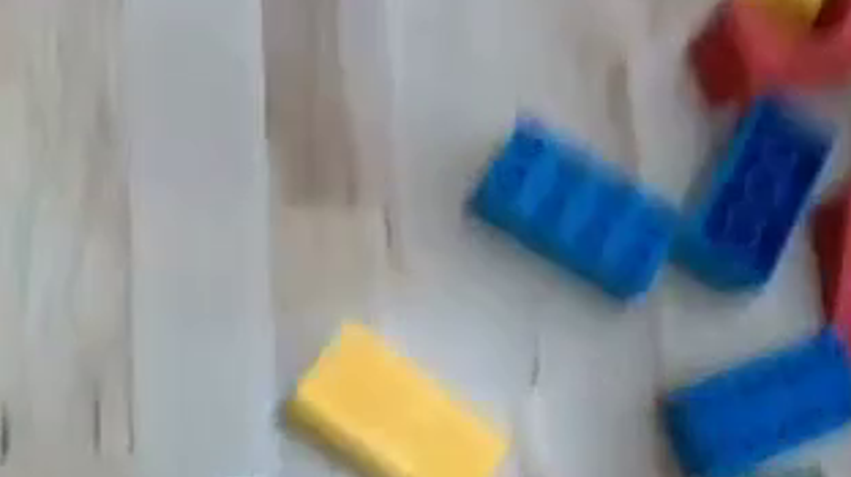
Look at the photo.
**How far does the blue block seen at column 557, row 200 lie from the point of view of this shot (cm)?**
Roughly 28.5cm from the viewpoint.

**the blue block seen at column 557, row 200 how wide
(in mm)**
That'd be about 37mm.

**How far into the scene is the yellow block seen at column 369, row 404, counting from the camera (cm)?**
Approximately 25.5cm.

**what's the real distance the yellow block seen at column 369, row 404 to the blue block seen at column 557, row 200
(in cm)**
Looks like 9.3cm.

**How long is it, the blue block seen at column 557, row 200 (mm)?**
Looks like 64mm.

